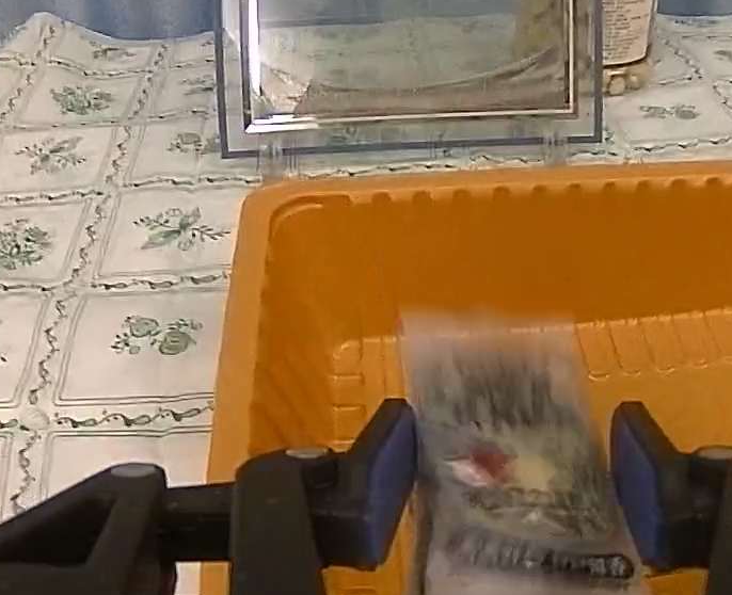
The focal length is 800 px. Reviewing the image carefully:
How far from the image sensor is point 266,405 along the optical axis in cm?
24.3

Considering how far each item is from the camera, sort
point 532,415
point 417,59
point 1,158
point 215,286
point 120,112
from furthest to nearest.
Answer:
point 120,112 → point 1,158 → point 417,59 → point 215,286 → point 532,415

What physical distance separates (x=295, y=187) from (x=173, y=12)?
40.5 cm

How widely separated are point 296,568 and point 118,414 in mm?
250

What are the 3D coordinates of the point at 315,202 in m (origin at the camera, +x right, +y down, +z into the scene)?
(-0.020, -0.036, 0.303)

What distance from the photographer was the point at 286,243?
30.1 centimetres

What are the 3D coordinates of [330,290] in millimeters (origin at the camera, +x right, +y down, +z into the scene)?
(-14, -3, 318)

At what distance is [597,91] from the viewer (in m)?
0.43

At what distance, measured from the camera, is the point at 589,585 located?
4.95 inches

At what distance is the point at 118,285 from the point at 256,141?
11.9 centimetres

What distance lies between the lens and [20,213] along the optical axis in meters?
0.42

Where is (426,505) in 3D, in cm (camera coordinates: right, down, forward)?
(1.0, 3.7, 13.8)

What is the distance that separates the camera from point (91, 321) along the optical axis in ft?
1.15

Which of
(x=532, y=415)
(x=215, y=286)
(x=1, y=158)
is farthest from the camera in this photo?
(x=1, y=158)

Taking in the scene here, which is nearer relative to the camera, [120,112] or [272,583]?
[272,583]

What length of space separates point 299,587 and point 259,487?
0.077 ft

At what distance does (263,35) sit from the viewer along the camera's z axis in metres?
0.42

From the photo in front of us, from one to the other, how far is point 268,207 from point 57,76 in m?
0.34

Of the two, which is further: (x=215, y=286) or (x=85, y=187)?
(x=85, y=187)

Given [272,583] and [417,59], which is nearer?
[272,583]

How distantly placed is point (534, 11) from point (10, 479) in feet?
1.15

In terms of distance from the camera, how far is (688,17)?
0.61 m

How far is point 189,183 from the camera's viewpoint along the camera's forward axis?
17.17 inches
